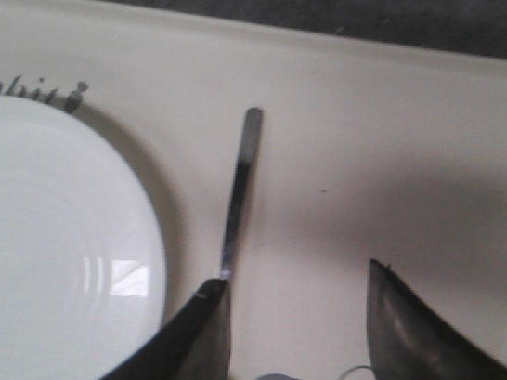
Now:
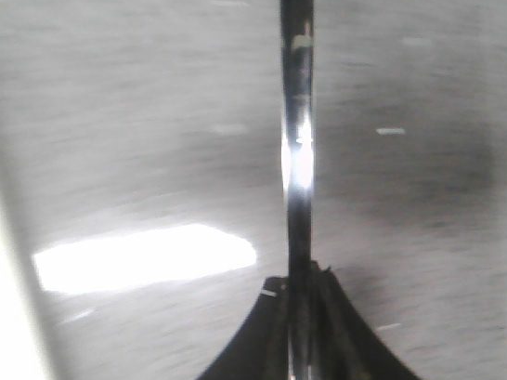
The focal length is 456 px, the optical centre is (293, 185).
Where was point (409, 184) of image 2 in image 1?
out of view
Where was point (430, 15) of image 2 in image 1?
out of view
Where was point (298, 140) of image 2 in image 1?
moved
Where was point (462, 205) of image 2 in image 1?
out of view
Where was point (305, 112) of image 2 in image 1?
moved
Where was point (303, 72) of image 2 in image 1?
moved
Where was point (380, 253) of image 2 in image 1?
out of view
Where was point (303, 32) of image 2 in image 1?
moved
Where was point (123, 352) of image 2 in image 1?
out of view
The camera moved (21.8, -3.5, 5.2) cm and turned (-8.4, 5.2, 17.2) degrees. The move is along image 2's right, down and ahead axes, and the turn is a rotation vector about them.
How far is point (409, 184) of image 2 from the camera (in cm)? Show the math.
Same point in image 1: out of view, so can't triangulate
Depth ≈ 19.7 cm
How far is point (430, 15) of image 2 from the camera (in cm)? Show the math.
Same point in image 1: out of view, so can't triangulate
Depth ≈ 18.7 cm
